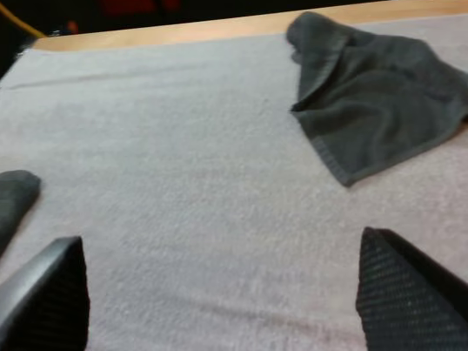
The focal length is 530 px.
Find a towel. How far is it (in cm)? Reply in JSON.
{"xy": [379, 100], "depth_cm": 61.2}
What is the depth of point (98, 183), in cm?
69.4
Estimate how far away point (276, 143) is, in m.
0.630
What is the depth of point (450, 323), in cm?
8.2
